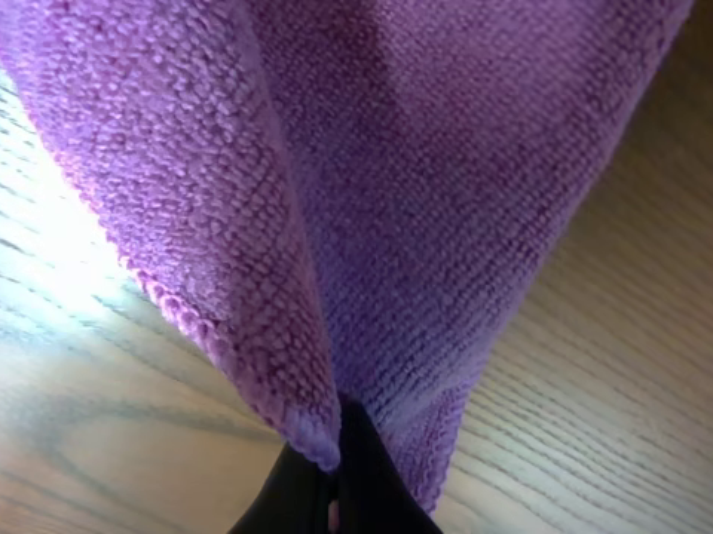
<question>For the spot at pixel (556, 378) and the spot at pixel (320, 66), whose distance to the camera is larger?</question>
<answer>the spot at pixel (556, 378)</answer>
<question>Who's closer to the camera, the spot at pixel (391, 376) or the spot at pixel (180, 427)?</question>
<answer>the spot at pixel (391, 376)</answer>
<question>Depth to the spot at pixel (547, 92), please.</question>
<answer>10.7 centimetres</answer>
<question>Where along the depth axis is the spot at pixel (431, 423), counting from the camera?</question>
<answer>12.2 centimetres</answer>
<question>Kindly provide the distance between the spot at pixel (556, 378) and the spot at pixel (320, 66).</question>
<answer>12.8 centimetres</answer>
<question>Compute the depth of the spot at pixel (116, 206) in camera coordinates.</question>
<answer>9.4 centimetres</answer>
